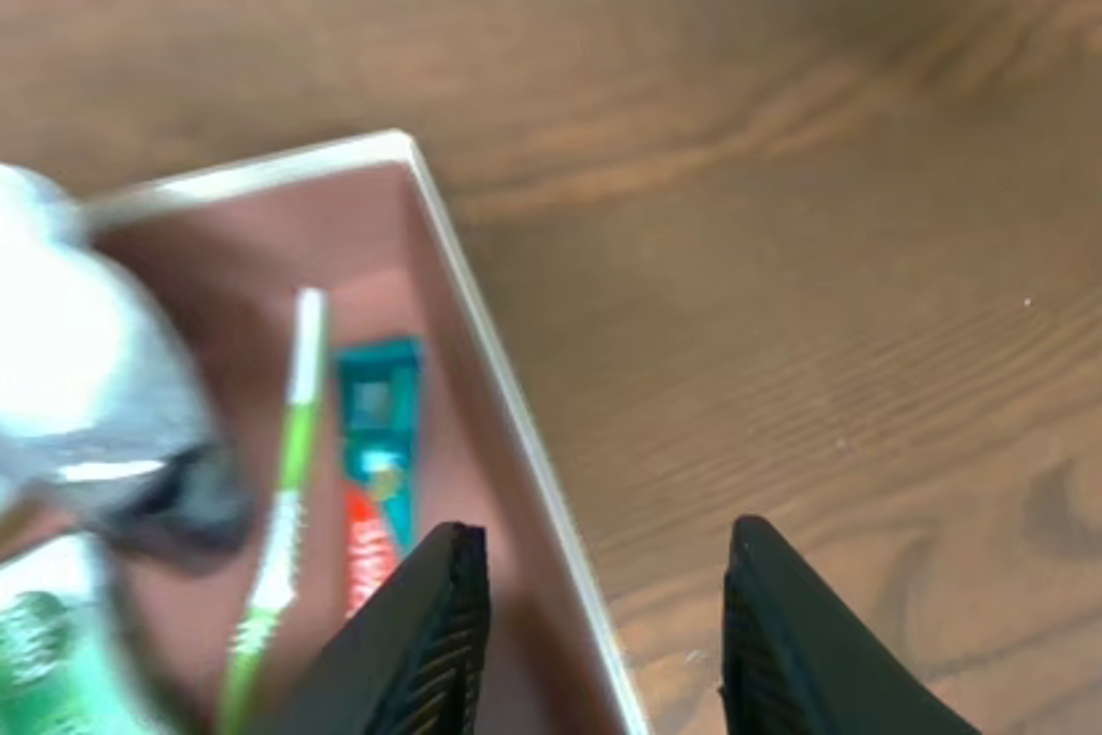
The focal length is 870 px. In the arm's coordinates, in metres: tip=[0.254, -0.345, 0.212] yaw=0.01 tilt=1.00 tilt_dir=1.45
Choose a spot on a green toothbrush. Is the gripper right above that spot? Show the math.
Green toothbrush: at (280, 509)
Where the gripper would land: (449, 696)
Offset right in the image ≈ -0.063 m
Offset up in the image ≈ 0.057 m
Image right, in the arm's axes = (cos(yaw), sin(yaw)) = (cos(0.01), sin(0.01)) = (1.000, 0.010)
Image up, in the arm's axes = (-sin(yaw), cos(yaw)) = (-0.010, 1.000)
Move = offset right × image right + offset up × image up = -0.063 × (1.000, 0.010) + 0.057 × (-0.010, 1.000) = (-0.064, 0.056) m
New position = tip + move = (0.254, -0.345) + (-0.064, 0.056) = (0.190, -0.289) m
Distance to move = √((-0.064)² + 0.056²) = 0.085 m
Lined up (within 0.02 m)? 0.085 ≥ 0.02, so no
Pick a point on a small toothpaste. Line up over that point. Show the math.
Small toothpaste: at (373, 483)
Where the gripper would land: (449, 696)
Offset right in the image ≈ -0.032 m
Offset up in the image ≈ 0.065 m
Image right, in the arm's axes = (cos(yaw), sin(yaw)) = (cos(0.01), sin(0.01)) = (1.000, 0.010)
Image up, in the arm's axes = (-sin(yaw), cos(yaw)) = (-0.010, 1.000)
Move = offset right × image right + offset up × image up = -0.032 × (1.000, 0.010) + 0.065 × (-0.010, 1.000) = (-0.033, 0.065) m
New position = tip + move = (0.254, -0.345) + (-0.033, 0.065) = (0.221, -0.280) m
Distance to move = √((-0.033)² + 0.065²) = 0.073 m
Lined up before the move (within 0.02 m)? 0.073 ≥ 0.02, so no
